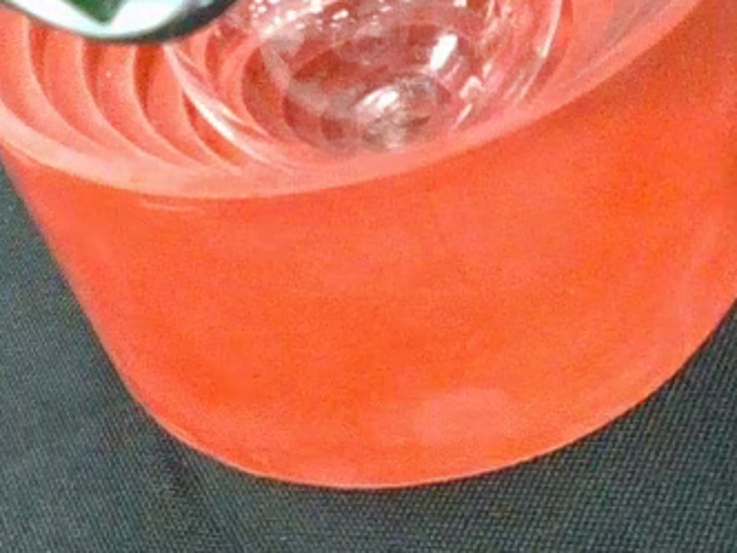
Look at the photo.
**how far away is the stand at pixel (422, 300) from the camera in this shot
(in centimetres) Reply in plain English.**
The estimated depth of the stand at pixel (422, 300) from the camera is 14.0 centimetres.

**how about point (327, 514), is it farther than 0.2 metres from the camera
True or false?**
False

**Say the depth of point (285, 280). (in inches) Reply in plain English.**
Point (285, 280) has a depth from the camera of 5.4 inches.

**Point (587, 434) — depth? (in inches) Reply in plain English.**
The z-distance from the camera to point (587, 434) is 6.4 inches.

